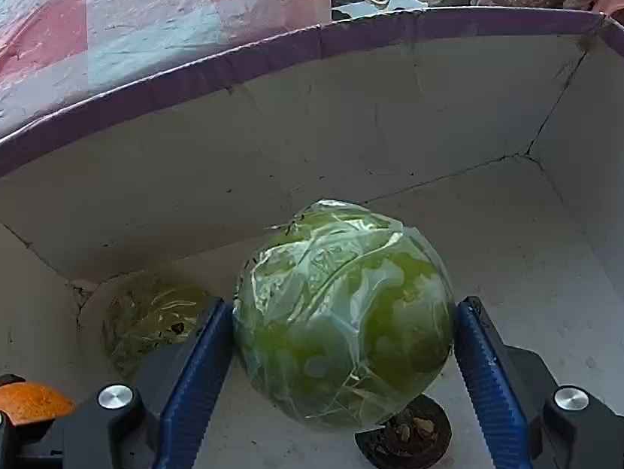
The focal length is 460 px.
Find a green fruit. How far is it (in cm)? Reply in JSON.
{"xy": [342, 313], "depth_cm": 9.3}
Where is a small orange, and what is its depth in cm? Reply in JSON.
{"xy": [25, 402], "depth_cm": 8.6}
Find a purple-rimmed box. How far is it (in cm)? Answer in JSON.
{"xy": [576, 187], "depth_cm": 25.1}
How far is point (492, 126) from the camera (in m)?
0.246
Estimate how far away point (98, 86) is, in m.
0.154
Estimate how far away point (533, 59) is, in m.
0.207
